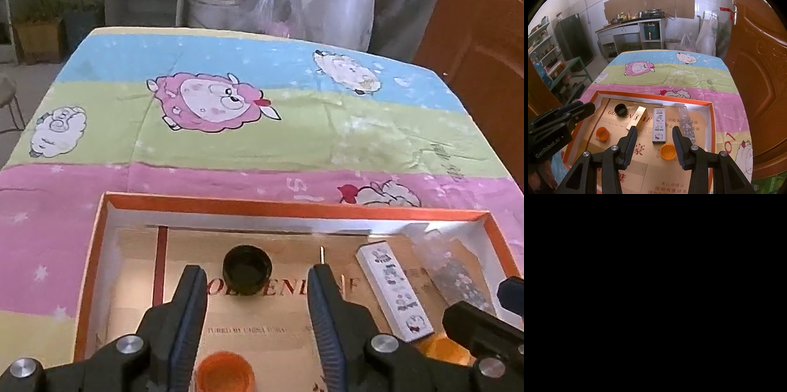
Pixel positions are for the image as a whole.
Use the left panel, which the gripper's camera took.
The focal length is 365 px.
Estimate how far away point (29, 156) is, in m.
0.259
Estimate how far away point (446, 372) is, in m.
0.068
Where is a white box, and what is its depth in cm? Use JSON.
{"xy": [394, 290], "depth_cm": 22.0}
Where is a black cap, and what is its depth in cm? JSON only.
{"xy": [246, 265], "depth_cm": 22.1}
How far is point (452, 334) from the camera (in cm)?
13.8
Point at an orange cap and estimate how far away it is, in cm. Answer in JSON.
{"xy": [224, 377], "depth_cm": 16.7}
